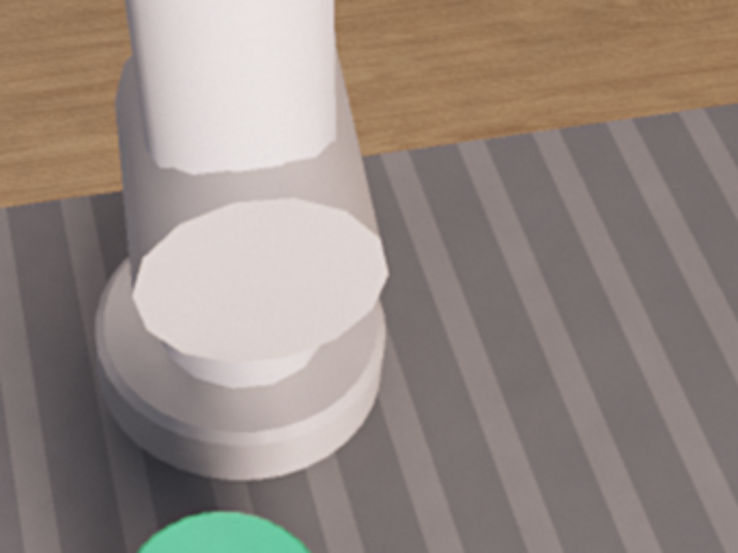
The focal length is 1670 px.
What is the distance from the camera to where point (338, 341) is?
0.760 metres

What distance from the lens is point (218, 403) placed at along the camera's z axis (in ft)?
2.403

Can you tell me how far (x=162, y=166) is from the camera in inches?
25.51

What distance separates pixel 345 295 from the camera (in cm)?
67.4

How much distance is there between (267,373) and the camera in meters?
0.735

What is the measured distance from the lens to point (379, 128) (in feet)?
6.616

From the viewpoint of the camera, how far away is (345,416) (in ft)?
2.442
